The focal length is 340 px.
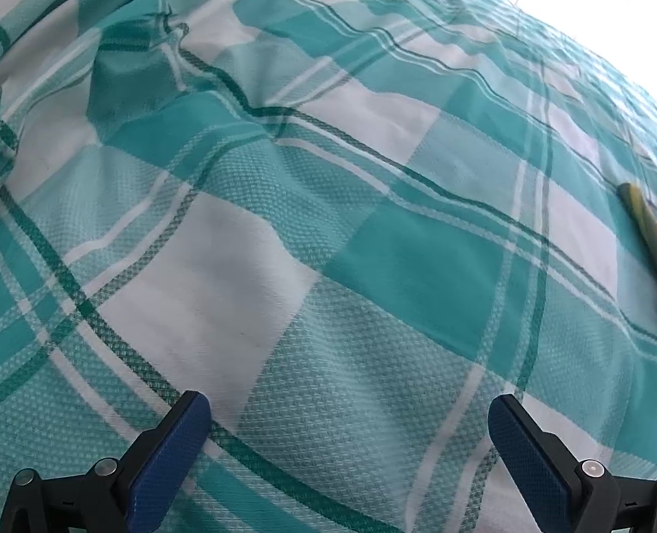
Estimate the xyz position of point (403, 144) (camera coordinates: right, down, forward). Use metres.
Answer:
(0.045, -0.075, 0.195)

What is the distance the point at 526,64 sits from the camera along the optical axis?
362 mm

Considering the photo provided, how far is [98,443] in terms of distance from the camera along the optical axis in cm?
8.0

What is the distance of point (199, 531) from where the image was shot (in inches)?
2.95

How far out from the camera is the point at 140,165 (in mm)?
158

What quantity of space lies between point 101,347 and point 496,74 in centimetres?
40.6

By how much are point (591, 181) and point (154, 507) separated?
349 millimetres

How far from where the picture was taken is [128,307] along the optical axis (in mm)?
119

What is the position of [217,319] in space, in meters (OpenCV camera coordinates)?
(-0.042, 0.019, 0.121)

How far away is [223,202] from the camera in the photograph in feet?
0.485

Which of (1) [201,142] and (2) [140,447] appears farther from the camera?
(1) [201,142]

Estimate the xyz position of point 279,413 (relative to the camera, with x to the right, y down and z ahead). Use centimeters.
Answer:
(-1.7, 4.8, 10.3)

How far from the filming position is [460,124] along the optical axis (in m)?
0.218

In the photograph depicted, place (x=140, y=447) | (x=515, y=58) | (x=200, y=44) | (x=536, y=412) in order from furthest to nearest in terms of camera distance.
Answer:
(x=515, y=58)
(x=200, y=44)
(x=536, y=412)
(x=140, y=447)

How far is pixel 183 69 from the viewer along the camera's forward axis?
197 mm

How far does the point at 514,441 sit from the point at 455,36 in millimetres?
451

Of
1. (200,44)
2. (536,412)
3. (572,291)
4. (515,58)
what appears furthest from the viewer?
(515,58)

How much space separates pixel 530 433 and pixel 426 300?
7.2cm

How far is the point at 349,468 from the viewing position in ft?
0.308

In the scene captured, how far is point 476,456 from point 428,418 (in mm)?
24

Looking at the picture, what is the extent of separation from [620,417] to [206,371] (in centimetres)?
19.6

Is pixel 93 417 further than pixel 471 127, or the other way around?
pixel 471 127
